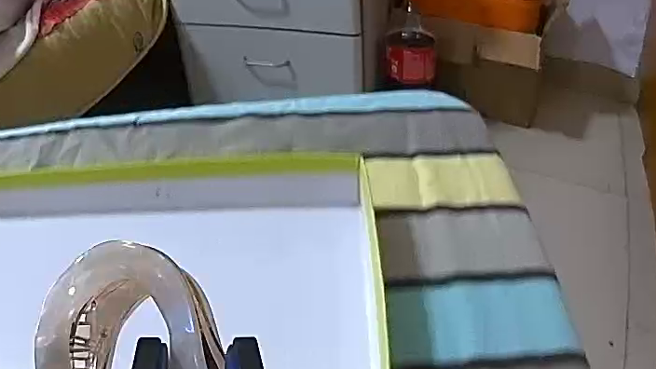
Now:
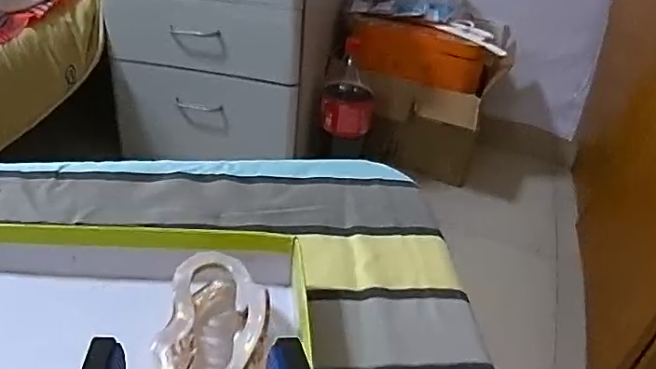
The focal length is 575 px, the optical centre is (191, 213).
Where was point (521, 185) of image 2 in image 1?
[588, 124]
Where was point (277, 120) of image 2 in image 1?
[344, 70]
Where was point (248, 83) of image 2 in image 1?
[312, 36]
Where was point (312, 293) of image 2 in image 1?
[380, 212]
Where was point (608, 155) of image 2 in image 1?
out of view
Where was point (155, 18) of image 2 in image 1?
out of view
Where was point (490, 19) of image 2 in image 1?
out of view
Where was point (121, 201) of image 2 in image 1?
[198, 142]
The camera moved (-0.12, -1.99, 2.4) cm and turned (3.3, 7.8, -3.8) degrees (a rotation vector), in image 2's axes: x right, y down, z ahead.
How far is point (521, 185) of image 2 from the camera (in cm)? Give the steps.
Same point in image 1: (588, 124)
Lens distortion: too large to triangulate
Estimated depth ≈ 117.9 cm
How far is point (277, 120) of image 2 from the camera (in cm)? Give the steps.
Same point in image 1: (344, 70)
Lens distortion: too large to triangulate
Estimated depth ≈ 104.1 cm
